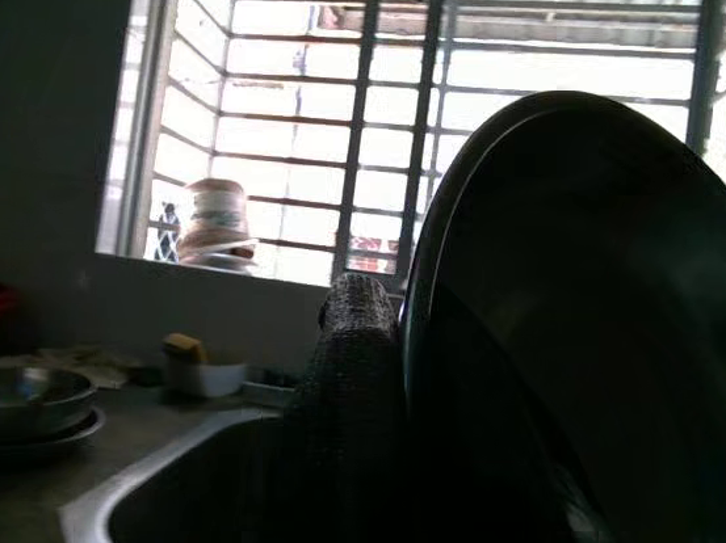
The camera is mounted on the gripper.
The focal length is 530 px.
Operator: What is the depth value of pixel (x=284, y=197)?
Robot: 1.12 meters.
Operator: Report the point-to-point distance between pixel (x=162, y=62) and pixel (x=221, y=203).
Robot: 0.31 meters.
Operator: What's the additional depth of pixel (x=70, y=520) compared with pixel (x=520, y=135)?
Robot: 0.33 meters.
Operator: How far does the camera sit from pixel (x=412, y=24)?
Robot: 1.03 meters.
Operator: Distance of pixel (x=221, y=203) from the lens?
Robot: 1.10 meters.
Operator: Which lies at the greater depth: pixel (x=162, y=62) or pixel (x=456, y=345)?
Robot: Pixel (x=162, y=62).
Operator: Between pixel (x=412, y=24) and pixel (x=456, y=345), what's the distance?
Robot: 1.09 meters.
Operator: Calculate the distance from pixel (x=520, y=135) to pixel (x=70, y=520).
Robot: 0.49 meters.
